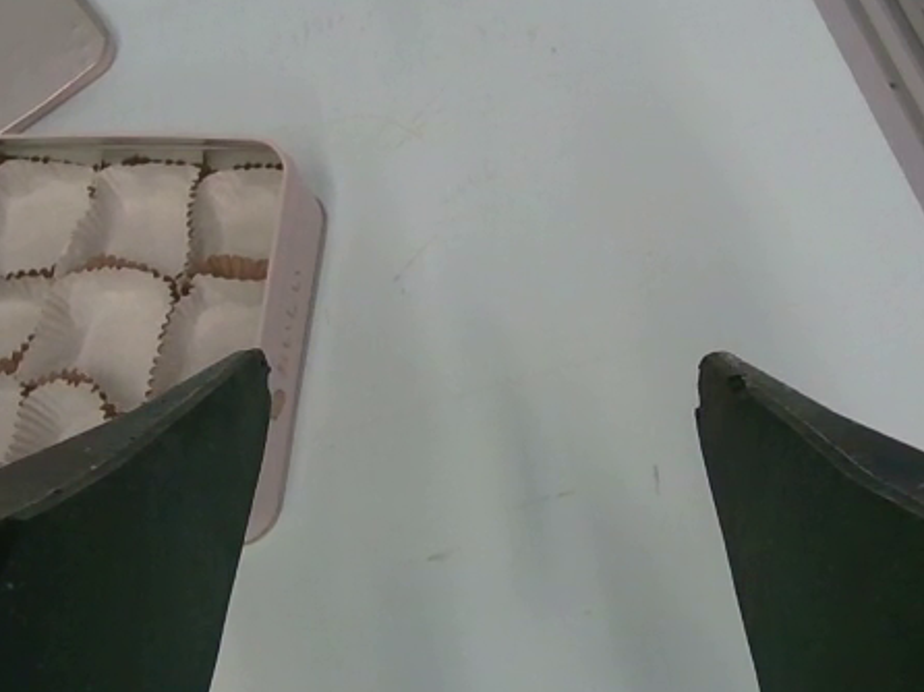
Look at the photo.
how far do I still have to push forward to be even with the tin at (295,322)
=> ~14.5cm
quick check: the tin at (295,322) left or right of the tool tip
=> left
